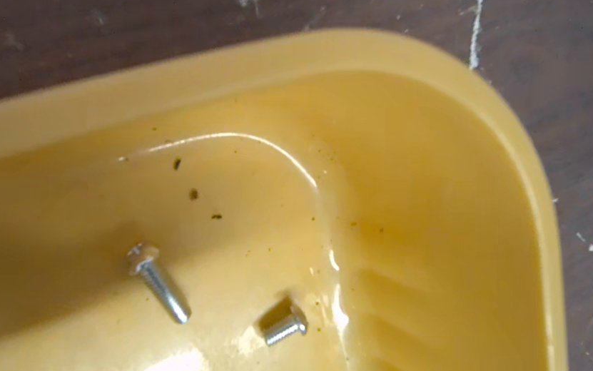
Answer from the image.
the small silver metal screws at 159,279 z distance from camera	0.124 m.
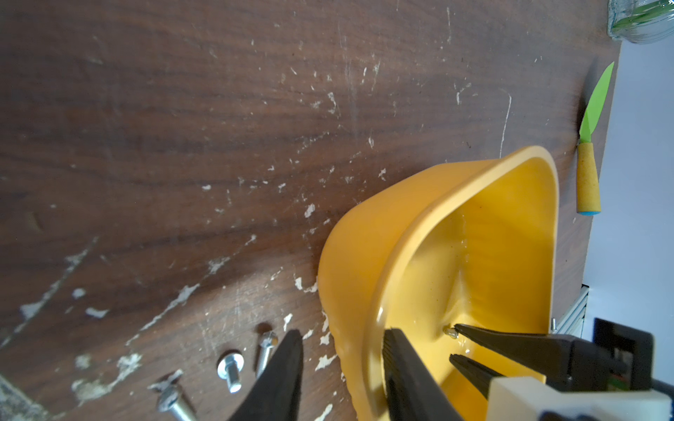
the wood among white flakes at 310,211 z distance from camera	0.131 m.
